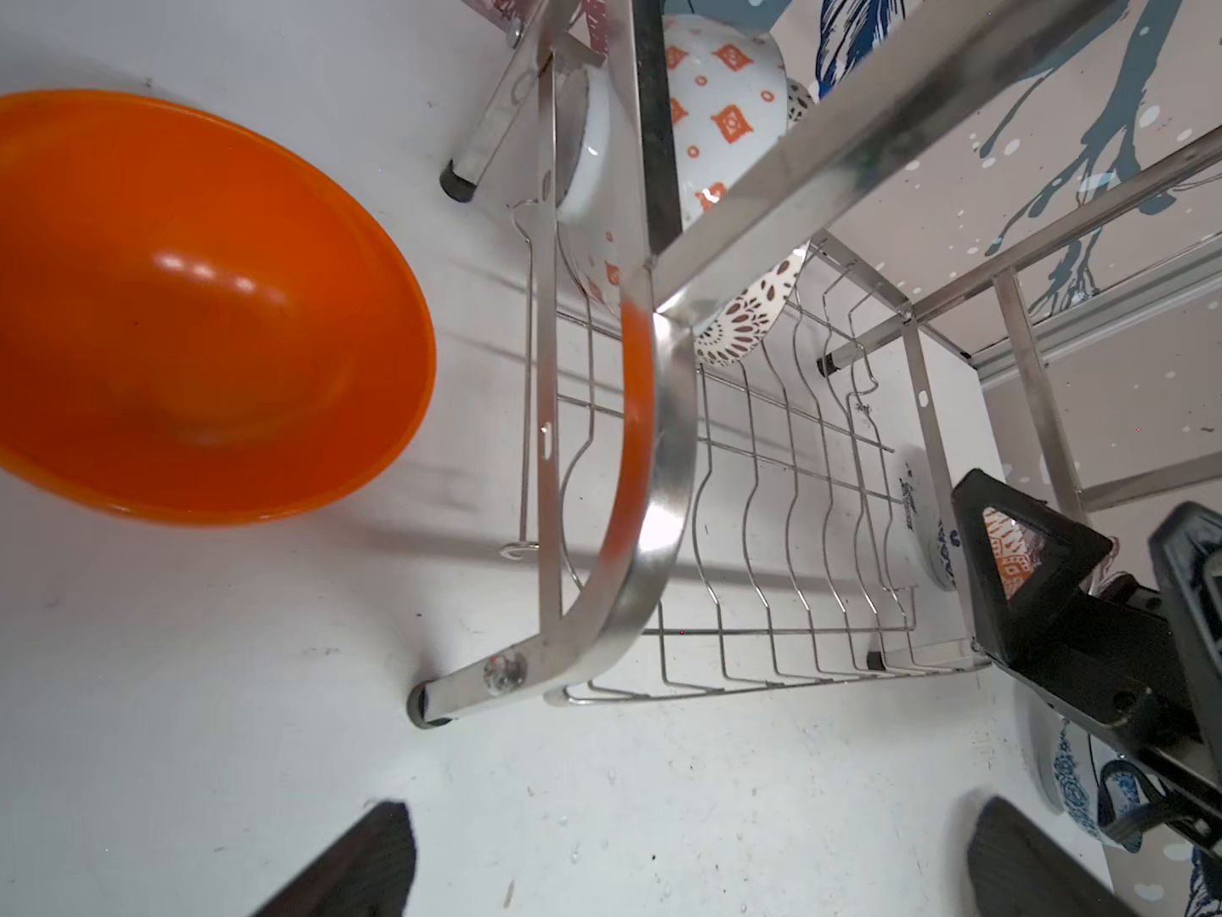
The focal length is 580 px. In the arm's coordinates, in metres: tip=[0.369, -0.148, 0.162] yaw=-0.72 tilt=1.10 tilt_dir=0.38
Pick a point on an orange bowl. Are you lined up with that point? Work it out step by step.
Orange bowl: pixel (150, 313)
Where the gripper would land, going straight down: (388, 813)
Gap right in the image: about -0.102 m
Gap up in the image: about 0.126 m
Image right, in the arm's axes = (cos(yaw), sin(yaw)) = (cos(-0.72), sin(-0.72)) = (0.752, -0.659)
Image up, in the arm's axes = (-sin(yaw), cos(yaw)) = (0.659, 0.752)
Move = gap right * image right + gap up * image up = -0.102 * (0.752, -0.659) + 0.126 * (0.659, 0.752) = (0.006, 0.162) m
New position = tip + move = (0.369, -0.148) + (0.006, 0.162) = (0.375, 0.014) m
Distance to move = sqrt(0.006^2 + 0.162^2) = 0.162 m
Lined up (within 0.02 m)? 0.162 >= 0.02, so no
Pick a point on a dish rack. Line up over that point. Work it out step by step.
Dish rack: pixel (813, 610)
Where the gripper would land, going straight down: (388, 813)
Gap right in the image: about 0.242 m
Gap up in the image: about 0.107 m
Image right, in the arm's axes = (cos(yaw), sin(yaw)) = (cos(-0.72), sin(-0.72)) = (0.752, -0.659)
Image up, in the arm's axes = (-sin(yaw), cos(yaw)) = (0.659, 0.752)
Move = gap right * image right + gap up * image up = 0.242 * (0.752, -0.659) + 0.107 * (0.659, 0.752) = (0.252, -0.079) m
New position = tip + move = (0.369, -0.148) + (0.252, -0.079) = (0.621, -0.227) m
Distance to move = sqrt(0.252^2 + (-0.079)^2) = 0.264 m
Lined up before the move (within 0.02 m)? 0.264 >= 0.02, so no
